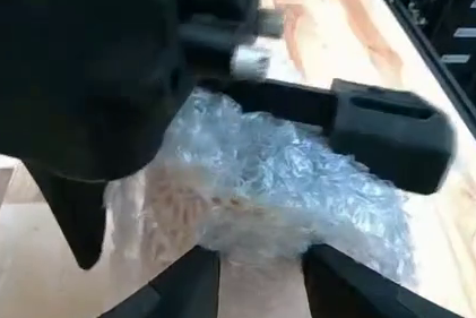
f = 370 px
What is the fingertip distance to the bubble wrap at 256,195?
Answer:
25 millimeters
